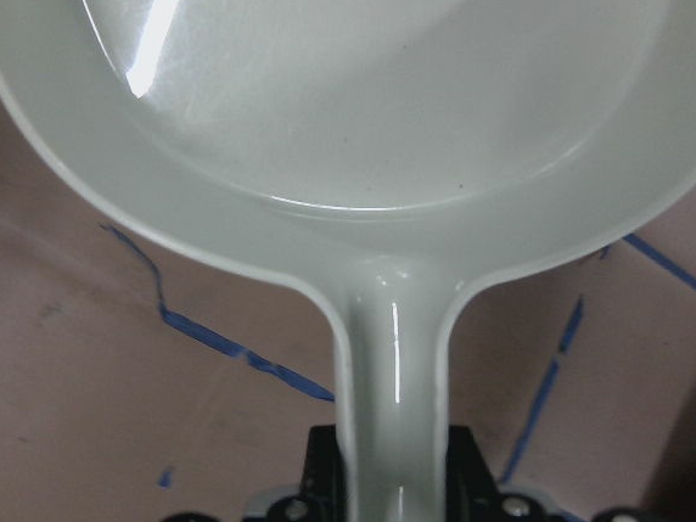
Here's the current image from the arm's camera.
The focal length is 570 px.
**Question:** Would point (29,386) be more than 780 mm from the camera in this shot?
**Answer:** no

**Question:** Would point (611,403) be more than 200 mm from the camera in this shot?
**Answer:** yes

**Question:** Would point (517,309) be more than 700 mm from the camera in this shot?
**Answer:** no

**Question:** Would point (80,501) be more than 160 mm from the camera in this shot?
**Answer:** yes

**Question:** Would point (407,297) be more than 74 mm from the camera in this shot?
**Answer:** yes

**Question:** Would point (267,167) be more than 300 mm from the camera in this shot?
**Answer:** no

